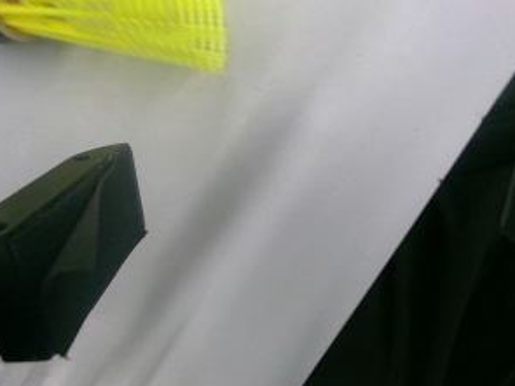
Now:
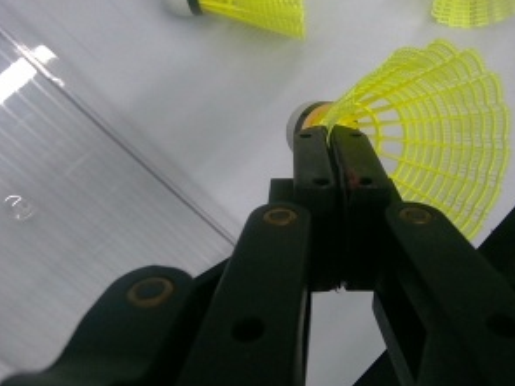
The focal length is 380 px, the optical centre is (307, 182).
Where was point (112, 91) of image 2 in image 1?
out of view
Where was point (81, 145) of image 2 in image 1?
out of view
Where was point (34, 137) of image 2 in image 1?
out of view
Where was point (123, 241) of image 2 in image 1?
out of view
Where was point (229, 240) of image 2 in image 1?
out of view
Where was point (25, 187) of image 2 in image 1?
out of view
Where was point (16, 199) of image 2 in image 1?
out of view
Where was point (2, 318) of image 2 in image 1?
out of view
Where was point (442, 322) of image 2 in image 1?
on the gripper
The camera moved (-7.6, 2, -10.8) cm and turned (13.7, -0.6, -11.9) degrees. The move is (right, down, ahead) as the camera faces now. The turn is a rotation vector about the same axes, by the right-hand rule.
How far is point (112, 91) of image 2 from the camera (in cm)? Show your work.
Same point in image 1: out of view, so can't triangulate
Estimated depth ≈ 21.8 cm
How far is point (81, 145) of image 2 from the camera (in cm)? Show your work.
Same point in image 1: out of view, so can't triangulate
Estimated depth ≈ 21.7 cm
